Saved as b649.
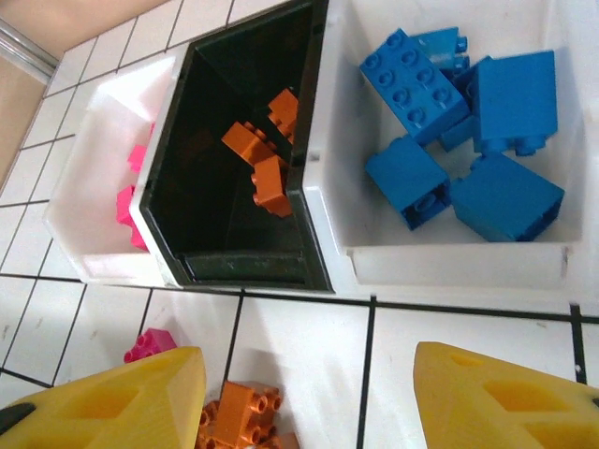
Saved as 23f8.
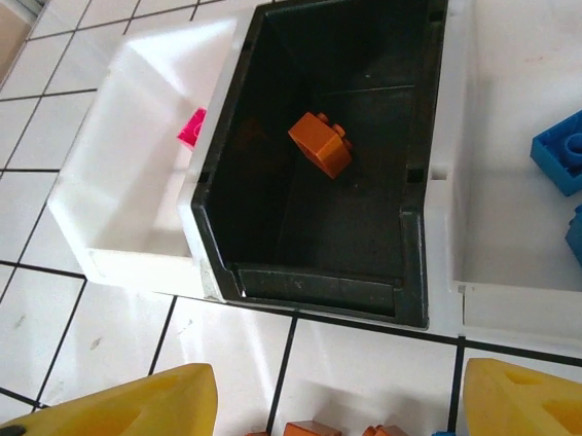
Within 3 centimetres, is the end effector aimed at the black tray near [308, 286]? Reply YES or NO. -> NO
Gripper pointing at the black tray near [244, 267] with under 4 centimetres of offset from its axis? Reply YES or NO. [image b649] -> NO
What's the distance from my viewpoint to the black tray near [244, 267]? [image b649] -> roughly 23.0 centimetres
